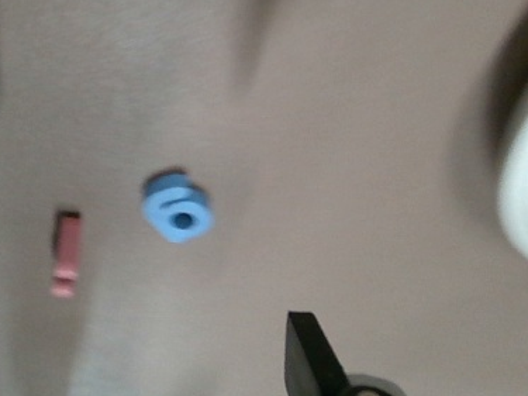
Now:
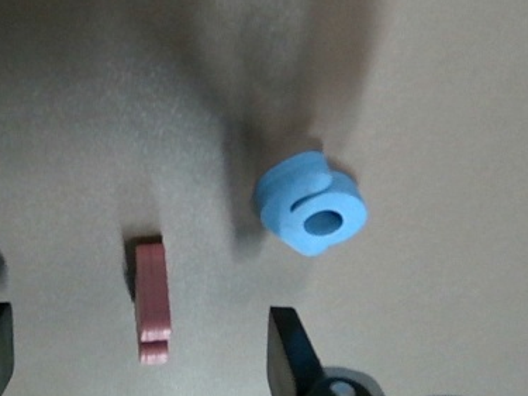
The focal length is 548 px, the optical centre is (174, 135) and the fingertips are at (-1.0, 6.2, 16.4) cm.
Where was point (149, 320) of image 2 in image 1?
[62, 265]
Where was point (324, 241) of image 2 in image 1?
[183, 234]
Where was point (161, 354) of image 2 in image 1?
[66, 288]
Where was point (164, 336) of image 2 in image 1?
[71, 276]
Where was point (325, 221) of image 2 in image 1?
[185, 221]
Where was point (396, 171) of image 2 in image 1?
[241, 194]
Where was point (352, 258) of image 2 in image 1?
[206, 251]
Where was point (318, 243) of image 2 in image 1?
[179, 234]
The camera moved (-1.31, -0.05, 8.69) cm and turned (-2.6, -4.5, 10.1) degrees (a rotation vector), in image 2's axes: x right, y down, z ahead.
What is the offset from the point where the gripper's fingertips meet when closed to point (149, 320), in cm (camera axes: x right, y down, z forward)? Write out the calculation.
In image 1: (62, 265)
Lens distortion: small
Without the rotation = (62, 265) rotated by (2.6, 4.5, -10.1) degrees = (129, 251)
Shift in y = 251 - 320 = -69 px
Pixels from centre = 251 - 135 = 116 px
Depth = (focal length * move down - pixels from centre * move ahead) / shift = (548 * (-0.05) - 116 * 8.69) / (-69) = (-27.4 - 1008.04) / (-69) = -1035.44 / (-69) = 15.0 cm
Right of the camera = (x - centre x) * depth / focal length = (149 - 174) * 15.0 / 548 = -0.7 cm
Down from the camera = (y - centre y) * depth / focal length = (320 - 135) * 15.0 / 548 = 5.1 cm
From the fingertips = (right, down, depth) - fingertips = (-0.7, 5.1, 15.0) - (-1.0, 6.2, 16.4) = (0.3, -1.1, -1.4) cm
Between the fingers? maybe
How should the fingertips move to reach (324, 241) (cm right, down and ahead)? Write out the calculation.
In image 1: (183, 234)
Lens distortion: small
Without the rotation = (183, 234) rotated by (2.6, 4.5, -10.1) degrees = (241, 202)
Shift in x = 241 - 324 = -83 px
Pixels from centre = 241 - 174 = 67 px
Depth = (focal length * move right - pixels from centre * move ahead) / shift = (548 * (-1.31) - 67 * 8.69) / (-83) = (-717.88 - 582.23) / (-83) = -1300.11 / (-83) = 15.7 cm
Right of the camera = (x - centre x) * depth / focal length = (324 - 174) * 15.7 / 548 = 4.3 cm
Down from the camera = (y - centre y) * depth / focal length = (241 - 135) * 15.7 / 548 = 3.0 cm
From the fingertips = (right, down, depth) - fingertips = (4.3, 3.0, 15.7) - (-1.0, 6.2, 16.4) = (5.3, -3.2, -0.7) cm
Between the fingers? no
